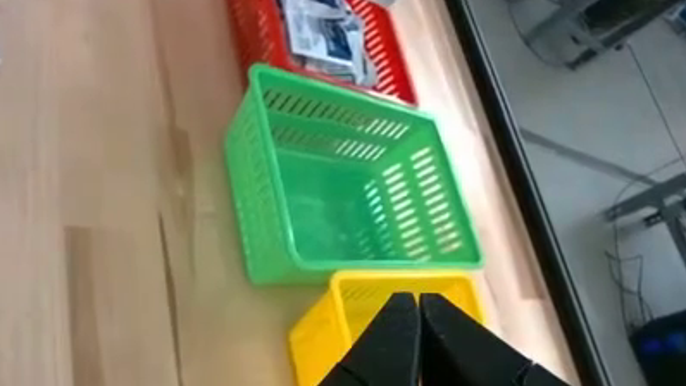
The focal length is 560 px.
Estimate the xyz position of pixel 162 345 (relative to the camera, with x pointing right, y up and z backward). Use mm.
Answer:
(-81, -69, -255)

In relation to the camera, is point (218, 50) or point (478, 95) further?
point (478, 95)

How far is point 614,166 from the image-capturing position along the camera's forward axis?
3396 millimetres

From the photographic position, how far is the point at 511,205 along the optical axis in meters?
0.53

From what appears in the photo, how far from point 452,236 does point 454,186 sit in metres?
0.03

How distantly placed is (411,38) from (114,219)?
365 millimetres

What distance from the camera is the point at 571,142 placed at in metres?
3.08

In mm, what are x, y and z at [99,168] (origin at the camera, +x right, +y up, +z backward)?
(-116, 12, -276)

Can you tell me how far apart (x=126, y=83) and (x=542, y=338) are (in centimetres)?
36.8

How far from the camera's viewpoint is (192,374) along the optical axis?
0.26 m

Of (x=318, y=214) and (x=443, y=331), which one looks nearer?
(x=443, y=331)

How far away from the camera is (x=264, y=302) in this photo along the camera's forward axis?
301 millimetres

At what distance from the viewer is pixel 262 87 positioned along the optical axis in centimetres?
30.3

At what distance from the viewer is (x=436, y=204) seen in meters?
0.38

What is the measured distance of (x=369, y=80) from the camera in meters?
0.40

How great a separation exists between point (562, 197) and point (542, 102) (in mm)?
643

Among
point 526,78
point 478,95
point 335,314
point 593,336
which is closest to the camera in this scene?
point 335,314

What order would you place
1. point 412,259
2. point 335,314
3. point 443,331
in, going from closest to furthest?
point 443,331 → point 335,314 → point 412,259

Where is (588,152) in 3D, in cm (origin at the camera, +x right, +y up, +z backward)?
(142.5, 23.6, -317.8)

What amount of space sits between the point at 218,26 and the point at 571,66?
3725 millimetres

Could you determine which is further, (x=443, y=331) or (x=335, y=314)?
(x=335, y=314)

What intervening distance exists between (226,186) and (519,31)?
3376mm

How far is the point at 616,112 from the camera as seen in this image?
3793mm
